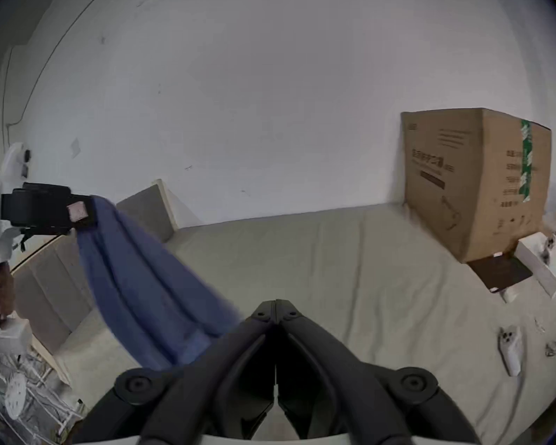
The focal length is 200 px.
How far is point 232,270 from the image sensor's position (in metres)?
0.739

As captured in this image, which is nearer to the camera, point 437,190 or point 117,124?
point 437,190

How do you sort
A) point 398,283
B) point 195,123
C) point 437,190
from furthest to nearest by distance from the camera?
point 195,123 > point 437,190 > point 398,283

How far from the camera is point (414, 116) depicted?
0.699 metres

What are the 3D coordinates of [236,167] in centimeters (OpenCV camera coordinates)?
(-23.9, -31.6, 109.3)

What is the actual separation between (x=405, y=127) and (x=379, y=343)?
0.993 m

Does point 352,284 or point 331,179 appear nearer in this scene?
point 352,284

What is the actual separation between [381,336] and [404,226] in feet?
1.837

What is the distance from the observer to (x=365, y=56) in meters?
0.714

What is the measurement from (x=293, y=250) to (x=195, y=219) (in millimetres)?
806

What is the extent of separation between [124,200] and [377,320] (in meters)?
1.249

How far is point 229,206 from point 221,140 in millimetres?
405

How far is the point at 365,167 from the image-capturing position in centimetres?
97.7

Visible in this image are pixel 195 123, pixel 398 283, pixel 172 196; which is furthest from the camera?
pixel 172 196

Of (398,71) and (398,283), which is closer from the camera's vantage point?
(398,283)

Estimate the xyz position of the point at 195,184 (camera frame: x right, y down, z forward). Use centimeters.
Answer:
(-52.0, -24.1, 117.8)

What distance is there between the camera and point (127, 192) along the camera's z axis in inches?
51.20

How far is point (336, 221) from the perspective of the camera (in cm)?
94.3

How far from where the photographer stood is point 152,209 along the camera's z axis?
109.6 centimetres

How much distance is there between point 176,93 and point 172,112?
125mm

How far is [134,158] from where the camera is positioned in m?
1.163

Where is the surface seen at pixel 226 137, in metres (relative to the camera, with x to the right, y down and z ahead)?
(-0.290, -0.476, 1.025)

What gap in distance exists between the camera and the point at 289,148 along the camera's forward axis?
1.002m
